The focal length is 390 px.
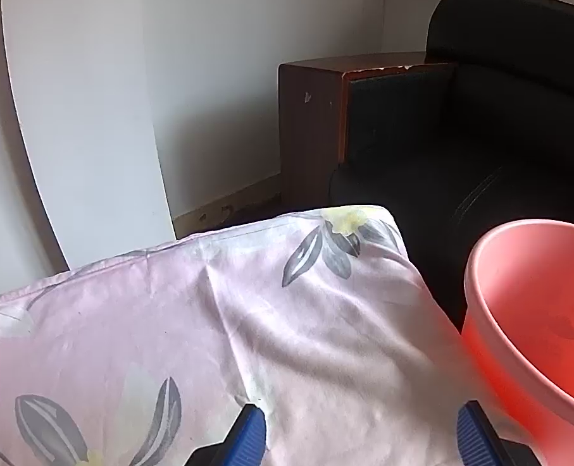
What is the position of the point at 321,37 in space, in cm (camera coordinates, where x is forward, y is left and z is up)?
(126.2, -8.9, 70.0)

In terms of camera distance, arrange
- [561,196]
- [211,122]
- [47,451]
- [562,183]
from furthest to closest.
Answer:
[211,122]
[562,183]
[561,196]
[47,451]

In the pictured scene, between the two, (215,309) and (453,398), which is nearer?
(453,398)

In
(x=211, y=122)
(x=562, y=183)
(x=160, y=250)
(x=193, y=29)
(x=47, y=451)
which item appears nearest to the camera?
(x=47, y=451)

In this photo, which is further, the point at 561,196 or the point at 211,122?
the point at 211,122

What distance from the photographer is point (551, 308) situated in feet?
1.054

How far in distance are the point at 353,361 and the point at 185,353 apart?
111mm

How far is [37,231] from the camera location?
78.7 cm

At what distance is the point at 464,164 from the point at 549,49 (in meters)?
0.465

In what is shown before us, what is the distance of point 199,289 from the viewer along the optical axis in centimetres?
28.7

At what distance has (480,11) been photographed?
90.3 centimetres

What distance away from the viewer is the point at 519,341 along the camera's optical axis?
13.55 inches

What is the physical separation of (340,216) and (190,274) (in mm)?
132

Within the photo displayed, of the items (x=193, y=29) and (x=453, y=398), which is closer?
(x=453, y=398)

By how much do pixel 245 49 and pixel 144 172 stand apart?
54.2 cm

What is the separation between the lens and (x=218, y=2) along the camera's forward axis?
0.969m

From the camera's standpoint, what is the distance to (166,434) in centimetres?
19.6

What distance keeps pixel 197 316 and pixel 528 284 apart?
0.965ft

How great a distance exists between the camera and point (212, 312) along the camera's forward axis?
27.0 centimetres

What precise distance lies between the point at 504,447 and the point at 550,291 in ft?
1.034

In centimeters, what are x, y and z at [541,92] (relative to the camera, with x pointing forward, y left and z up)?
(81.0, -62.1, 40.2)

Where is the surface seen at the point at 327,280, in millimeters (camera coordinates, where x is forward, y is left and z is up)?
(290, -30, -36)

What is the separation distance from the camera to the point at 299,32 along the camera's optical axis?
119.6 cm
